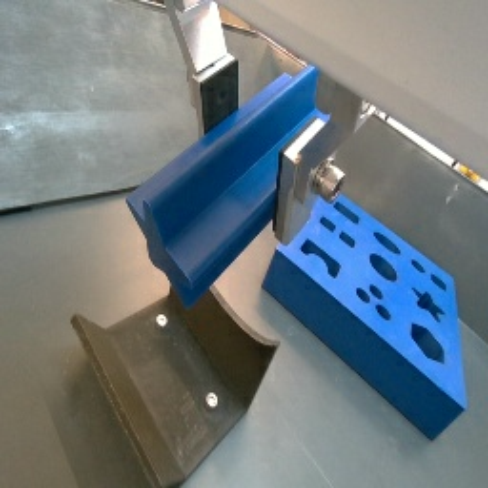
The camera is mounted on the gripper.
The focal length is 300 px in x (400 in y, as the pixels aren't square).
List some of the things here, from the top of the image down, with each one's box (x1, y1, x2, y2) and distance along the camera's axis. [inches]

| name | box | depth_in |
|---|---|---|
| blue shape sorter block | [263, 196, 467, 438] | 14.2 |
| black curved holder | [72, 292, 278, 486] | 10.2 |

